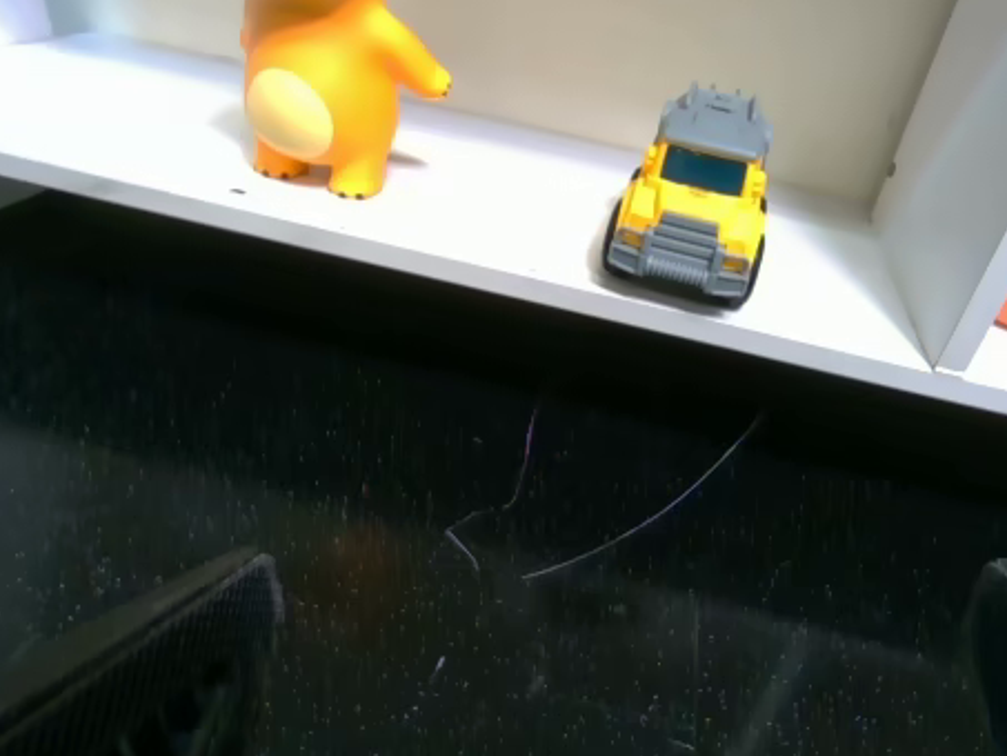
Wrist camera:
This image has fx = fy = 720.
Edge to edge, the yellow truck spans 0.052m.
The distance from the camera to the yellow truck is 0.275m.
